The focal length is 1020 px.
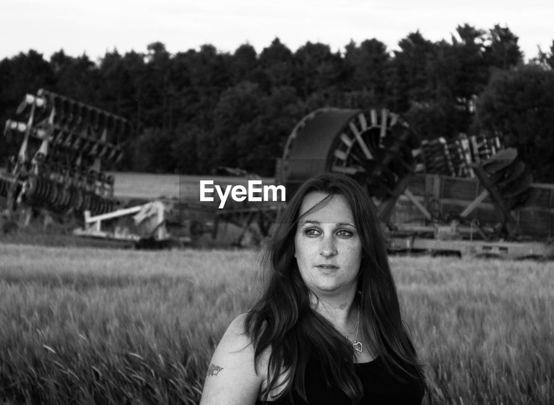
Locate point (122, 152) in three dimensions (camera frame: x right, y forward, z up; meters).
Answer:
(-4.91, 32.69, 1.60)

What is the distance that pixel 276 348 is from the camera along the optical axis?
2599 millimetres

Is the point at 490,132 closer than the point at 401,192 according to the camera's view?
No

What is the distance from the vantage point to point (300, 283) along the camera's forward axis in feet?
9.21

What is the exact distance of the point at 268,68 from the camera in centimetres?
6737

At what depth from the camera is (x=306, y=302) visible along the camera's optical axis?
276 centimetres

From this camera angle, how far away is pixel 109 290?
30.5 ft

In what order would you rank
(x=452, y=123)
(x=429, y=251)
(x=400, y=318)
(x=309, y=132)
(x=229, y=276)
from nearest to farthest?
(x=400, y=318), (x=229, y=276), (x=429, y=251), (x=309, y=132), (x=452, y=123)

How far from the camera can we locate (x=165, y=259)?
16803 millimetres

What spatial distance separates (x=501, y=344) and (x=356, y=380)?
3322mm

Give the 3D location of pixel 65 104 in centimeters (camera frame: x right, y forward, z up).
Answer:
(-633, 3076, 294)

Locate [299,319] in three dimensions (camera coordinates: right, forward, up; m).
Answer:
(0.06, 2.72, -0.31)

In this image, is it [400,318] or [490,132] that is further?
[490,132]

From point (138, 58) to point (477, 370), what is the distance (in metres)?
68.4

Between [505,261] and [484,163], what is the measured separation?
17.7 ft

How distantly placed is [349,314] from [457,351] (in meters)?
2.90

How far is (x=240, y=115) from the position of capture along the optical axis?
58505mm

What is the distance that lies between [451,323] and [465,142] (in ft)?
99.4

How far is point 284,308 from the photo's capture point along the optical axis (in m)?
2.71

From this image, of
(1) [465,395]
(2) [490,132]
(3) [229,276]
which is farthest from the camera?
(2) [490,132]

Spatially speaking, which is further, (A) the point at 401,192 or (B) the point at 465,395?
(A) the point at 401,192

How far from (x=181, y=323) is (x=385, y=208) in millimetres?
16366

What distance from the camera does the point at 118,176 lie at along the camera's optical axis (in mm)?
65023
